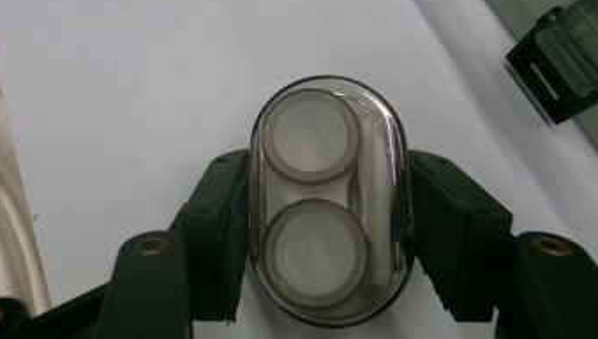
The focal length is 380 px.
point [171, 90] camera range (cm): 12.3
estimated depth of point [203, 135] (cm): 11.9
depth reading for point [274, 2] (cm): 13.1
